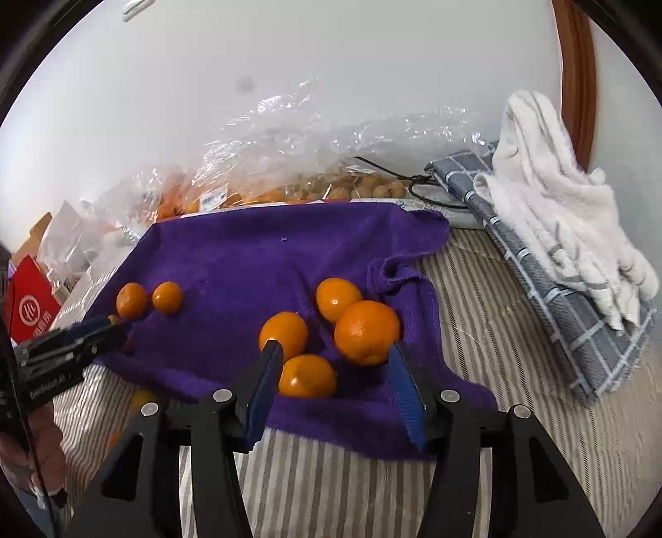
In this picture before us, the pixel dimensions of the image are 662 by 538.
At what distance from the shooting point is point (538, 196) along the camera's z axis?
16.6 centimetres

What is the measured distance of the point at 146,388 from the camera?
5.72 inches

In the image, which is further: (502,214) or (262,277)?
(262,277)

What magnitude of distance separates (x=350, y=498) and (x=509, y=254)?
22.3 cm

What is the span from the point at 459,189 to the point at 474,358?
0.18 m

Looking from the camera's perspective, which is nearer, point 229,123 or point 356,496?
point 356,496

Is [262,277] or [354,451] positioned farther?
[262,277]

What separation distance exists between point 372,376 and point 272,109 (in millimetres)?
361

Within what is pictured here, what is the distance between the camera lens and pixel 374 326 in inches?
5.62

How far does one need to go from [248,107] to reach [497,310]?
1.433 ft

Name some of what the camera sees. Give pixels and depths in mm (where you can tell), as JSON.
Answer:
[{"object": "bigger orange", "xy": [366, 332], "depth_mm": 142}, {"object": "red box", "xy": [30, 308]}, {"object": "grey checked cloth", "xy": [560, 312]}, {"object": "white towel", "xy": [566, 215]}]

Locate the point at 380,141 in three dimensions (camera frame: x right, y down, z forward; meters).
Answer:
(0.052, -0.162, 0.261)

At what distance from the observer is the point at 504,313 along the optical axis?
182mm

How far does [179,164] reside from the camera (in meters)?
0.38

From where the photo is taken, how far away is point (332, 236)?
0.26 meters

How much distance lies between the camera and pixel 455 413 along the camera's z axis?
0.07 m

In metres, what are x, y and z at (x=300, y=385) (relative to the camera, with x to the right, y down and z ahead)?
(-0.019, 0.056, 0.129)

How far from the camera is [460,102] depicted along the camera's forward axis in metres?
0.28
